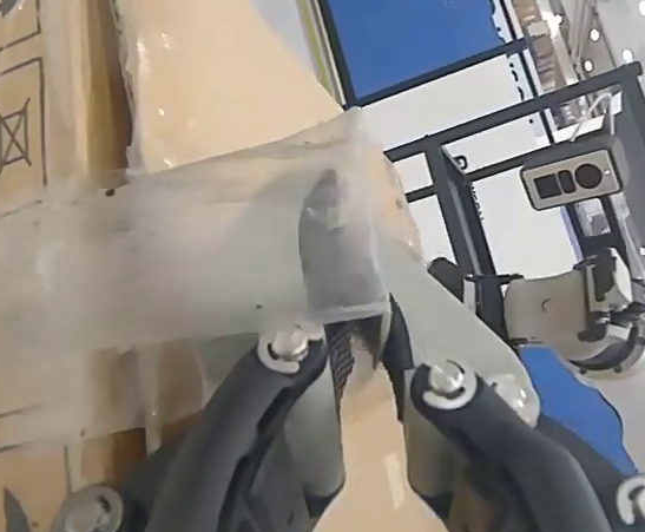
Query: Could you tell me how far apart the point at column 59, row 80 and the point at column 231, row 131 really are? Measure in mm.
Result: Approximately 45mm.
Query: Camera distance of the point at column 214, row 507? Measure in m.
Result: Approximately 0.07m.
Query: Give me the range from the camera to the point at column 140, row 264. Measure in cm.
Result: Approximately 10cm.
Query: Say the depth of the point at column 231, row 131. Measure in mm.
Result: Approximately 149mm.
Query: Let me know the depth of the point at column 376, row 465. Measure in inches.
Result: Approximately 8in.
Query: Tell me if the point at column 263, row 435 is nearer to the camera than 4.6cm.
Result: No.
